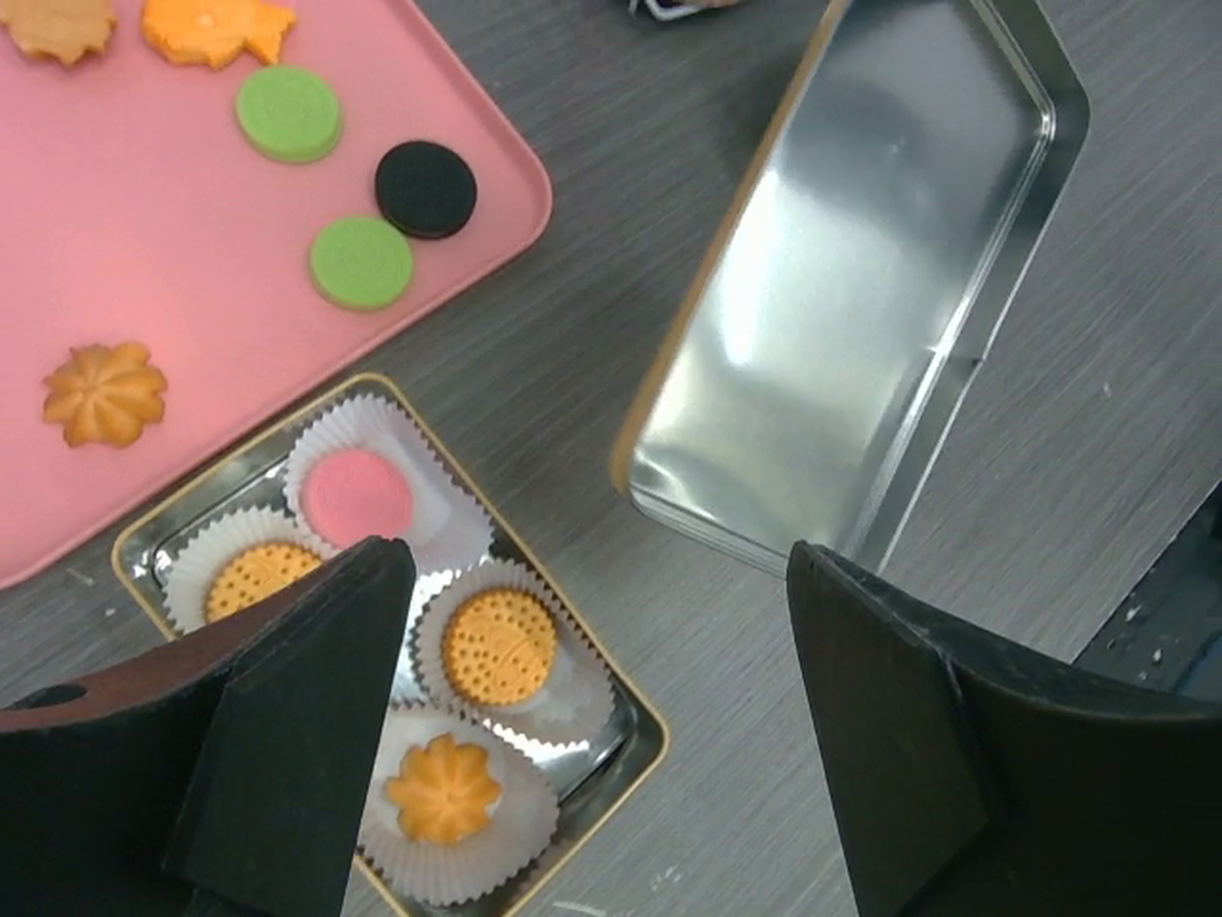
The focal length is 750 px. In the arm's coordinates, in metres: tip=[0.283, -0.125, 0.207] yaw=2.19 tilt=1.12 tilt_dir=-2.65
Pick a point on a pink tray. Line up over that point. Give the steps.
Pink tray: pixel (149, 230)
Where the gripper would land: (490, 598)
Gap right in the picture ~ -0.150 m
Gap up in the picture ~ 0.152 m
Picture right, in the arm's axes = (cos(yaw), sin(yaw)) = (cos(2.19), sin(2.19)) = (-0.580, 0.814)
Picture up, in the arm's axes = (-sin(yaw), cos(yaw)) = (-0.814, -0.580)
Move = gap right * picture right + gap up * picture up = -0.150 * (-0.580, 0.814) + 0.152 * (-0.814, -0.580) = (-0.037, -0.210) m
Target = tip + move = (0.283, -0.125) + (-0.037, -0.210) = (0.246, -0.335) m
Distance to move = sqrt((-0.037)**2 + (-0.210)**2) = 0.213 m
Lined up to begin with (within 0.02 m)? 0.213 >= 0.02, so no
